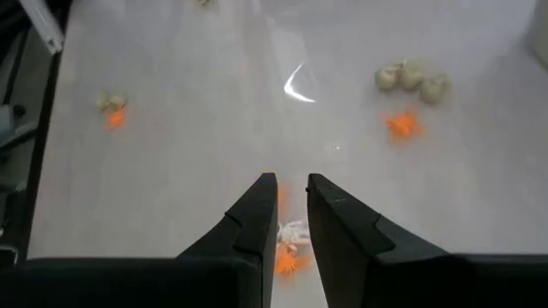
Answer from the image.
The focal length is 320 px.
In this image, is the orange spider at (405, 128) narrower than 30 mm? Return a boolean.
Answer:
True
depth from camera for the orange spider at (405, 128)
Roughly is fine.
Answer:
The camera is 229 mm from the orange spider at (405, 128).
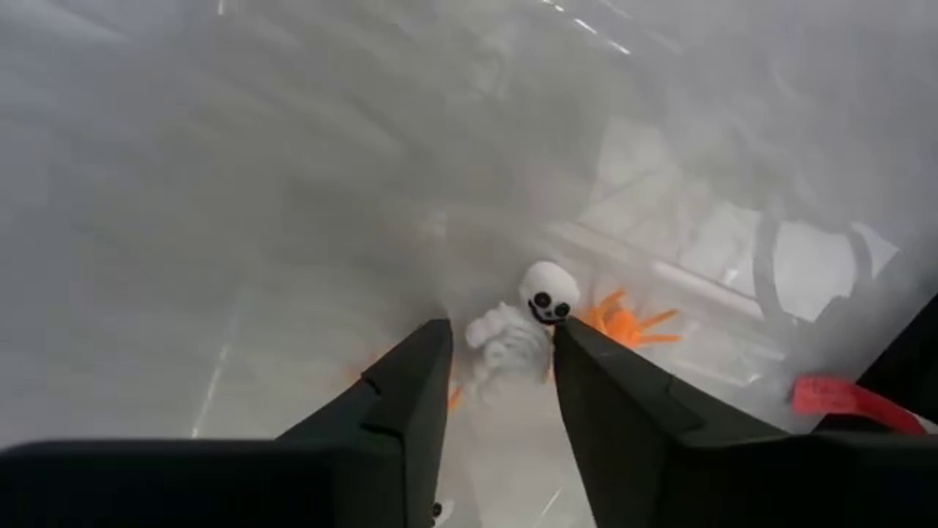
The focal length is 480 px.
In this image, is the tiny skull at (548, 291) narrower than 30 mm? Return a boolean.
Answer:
True
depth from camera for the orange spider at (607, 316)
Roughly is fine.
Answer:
The camera is 114 mm from the orange spider at (607, 316).
